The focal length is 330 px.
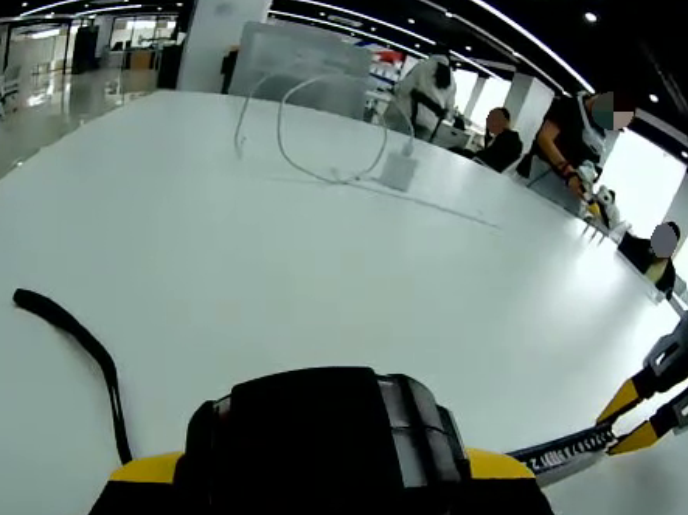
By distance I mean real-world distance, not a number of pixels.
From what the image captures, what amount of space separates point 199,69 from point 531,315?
203.07 inches

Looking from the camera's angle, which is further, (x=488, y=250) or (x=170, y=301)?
(x=488, y=250)

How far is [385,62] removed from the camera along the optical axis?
5.465 m

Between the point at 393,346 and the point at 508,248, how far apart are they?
35.5 centimetres

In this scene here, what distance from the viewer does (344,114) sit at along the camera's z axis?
1.134 metres

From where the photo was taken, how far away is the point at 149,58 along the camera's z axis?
3916 millimetres

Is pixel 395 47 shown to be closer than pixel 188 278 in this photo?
No

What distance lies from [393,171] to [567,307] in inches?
12.83

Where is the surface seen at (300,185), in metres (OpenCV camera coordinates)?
(-0.053, -0.091, 0.400)

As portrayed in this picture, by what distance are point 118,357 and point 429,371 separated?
0.638 ft

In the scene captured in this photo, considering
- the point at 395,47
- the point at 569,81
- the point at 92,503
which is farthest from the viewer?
the point at 395,47

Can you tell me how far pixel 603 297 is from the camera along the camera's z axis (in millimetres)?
515

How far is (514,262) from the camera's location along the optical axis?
0.435 meters

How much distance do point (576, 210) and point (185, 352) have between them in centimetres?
164.4

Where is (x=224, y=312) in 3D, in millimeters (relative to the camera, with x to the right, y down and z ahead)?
(-75, 33, 196)

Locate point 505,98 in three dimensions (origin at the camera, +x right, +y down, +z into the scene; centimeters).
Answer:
(302.7, -311.7, 517.3)

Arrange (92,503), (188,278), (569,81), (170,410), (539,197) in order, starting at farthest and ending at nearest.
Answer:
(569,81), (539,197), (188,278), (170,410), (92,503)

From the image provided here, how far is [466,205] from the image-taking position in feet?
1.919

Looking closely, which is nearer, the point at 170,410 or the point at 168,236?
the point at 170,410

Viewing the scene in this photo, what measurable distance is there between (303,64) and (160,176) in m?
0.924

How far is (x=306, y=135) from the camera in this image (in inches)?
24.88

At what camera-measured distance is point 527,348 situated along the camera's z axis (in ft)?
0.885

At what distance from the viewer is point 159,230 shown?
24.4 cm
